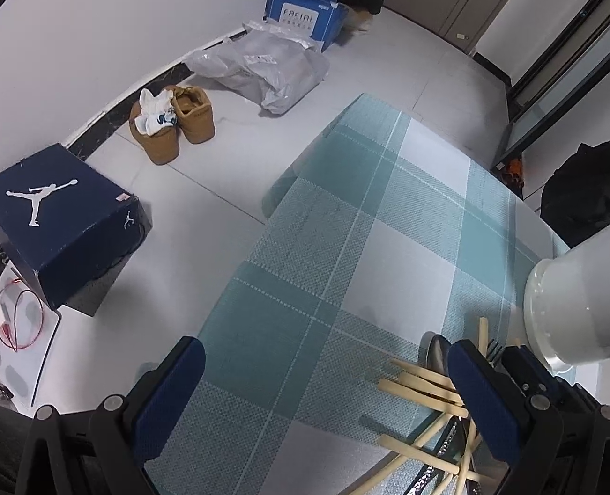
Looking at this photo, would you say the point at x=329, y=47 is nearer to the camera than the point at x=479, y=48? yes
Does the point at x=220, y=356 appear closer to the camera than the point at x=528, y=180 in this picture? yes
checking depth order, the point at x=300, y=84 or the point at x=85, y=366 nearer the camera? point at x=85, y=366
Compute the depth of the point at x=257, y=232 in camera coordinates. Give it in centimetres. 64.6
